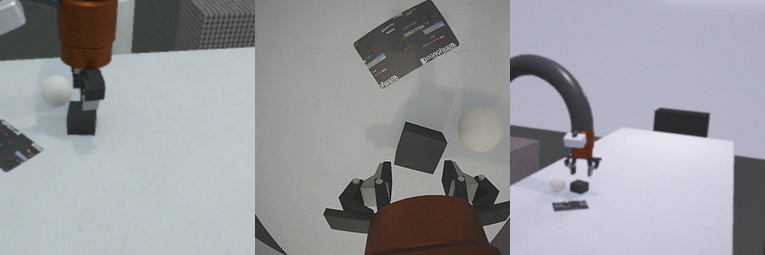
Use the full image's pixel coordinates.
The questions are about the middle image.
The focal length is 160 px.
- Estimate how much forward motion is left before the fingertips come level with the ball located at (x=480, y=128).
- 7 mm
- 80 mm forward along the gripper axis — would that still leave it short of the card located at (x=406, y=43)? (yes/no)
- No
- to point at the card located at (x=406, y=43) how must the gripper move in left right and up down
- 8 mm left; 99 mm up
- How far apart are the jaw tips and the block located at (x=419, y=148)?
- 24 mm
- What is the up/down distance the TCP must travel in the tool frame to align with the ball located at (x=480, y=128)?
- 34 mm up
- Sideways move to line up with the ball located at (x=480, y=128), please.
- 49 mm right
